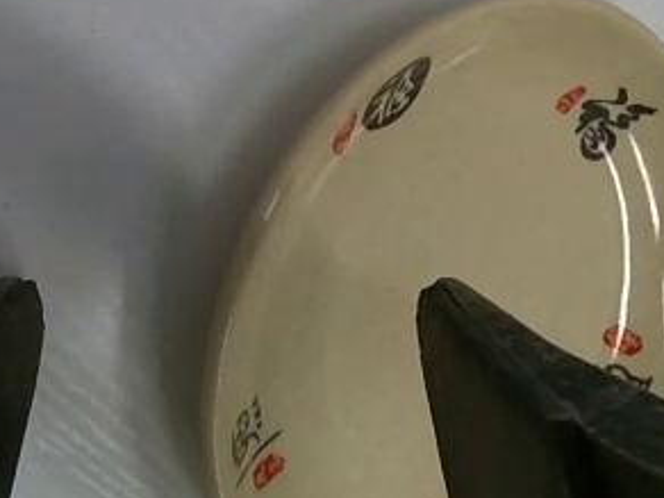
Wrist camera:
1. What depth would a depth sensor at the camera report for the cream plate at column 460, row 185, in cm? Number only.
19.5
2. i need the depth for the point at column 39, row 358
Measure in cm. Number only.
15.0
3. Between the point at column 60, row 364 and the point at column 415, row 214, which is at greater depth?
point at column 415, row 214
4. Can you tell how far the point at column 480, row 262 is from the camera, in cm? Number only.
20.4
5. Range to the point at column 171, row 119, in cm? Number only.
15.3
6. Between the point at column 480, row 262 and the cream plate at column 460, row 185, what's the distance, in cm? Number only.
2.0
